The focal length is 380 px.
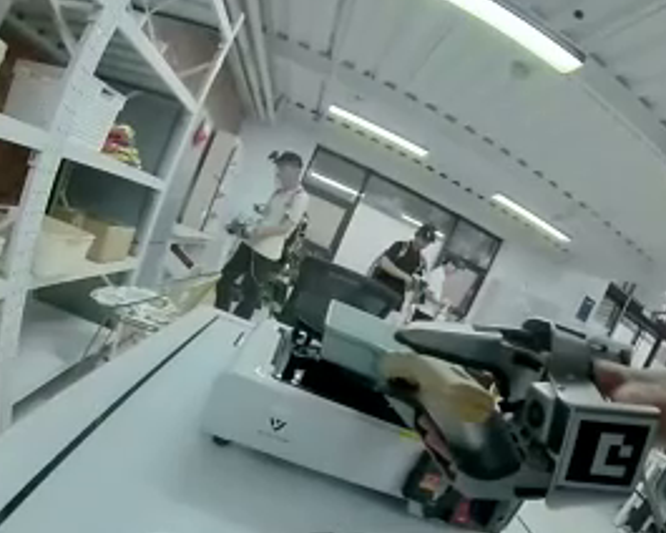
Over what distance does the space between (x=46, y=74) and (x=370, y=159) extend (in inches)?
159.71

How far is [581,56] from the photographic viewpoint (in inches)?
66.74

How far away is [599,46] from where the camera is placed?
1944 millimetres

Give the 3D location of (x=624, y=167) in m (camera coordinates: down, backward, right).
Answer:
(-0.988, -2.908, 2.500)

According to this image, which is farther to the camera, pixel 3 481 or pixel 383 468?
pixel 383 468

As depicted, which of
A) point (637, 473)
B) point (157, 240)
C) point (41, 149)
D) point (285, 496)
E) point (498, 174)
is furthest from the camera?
point (498, 174)

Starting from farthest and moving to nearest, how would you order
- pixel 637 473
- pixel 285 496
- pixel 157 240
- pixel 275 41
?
pixel 275 41 → pixel 157 240 → pixel 285 496 → pixel 637 473

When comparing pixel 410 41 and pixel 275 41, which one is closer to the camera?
pixel 410 41

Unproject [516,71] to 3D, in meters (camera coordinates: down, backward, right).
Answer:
(-1.487, -2.629, 1.315)

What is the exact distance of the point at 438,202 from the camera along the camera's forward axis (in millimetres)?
4615

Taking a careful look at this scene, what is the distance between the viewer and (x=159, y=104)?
1846mm

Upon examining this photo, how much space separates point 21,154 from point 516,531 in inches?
84.32

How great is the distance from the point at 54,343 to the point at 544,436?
80.46 inches

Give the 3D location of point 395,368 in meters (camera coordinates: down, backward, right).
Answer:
(0.072, -0.263, 0.045)

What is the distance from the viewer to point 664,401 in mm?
170

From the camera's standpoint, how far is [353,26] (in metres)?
3.008

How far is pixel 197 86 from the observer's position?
6.078 feet

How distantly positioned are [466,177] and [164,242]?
3590 millimetres

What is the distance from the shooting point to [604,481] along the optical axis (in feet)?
0.519

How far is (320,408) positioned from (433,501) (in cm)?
14.4

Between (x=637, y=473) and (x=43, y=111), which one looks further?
(x=43, y=111)

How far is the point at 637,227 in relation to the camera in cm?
369.1

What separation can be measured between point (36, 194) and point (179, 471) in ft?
3.307
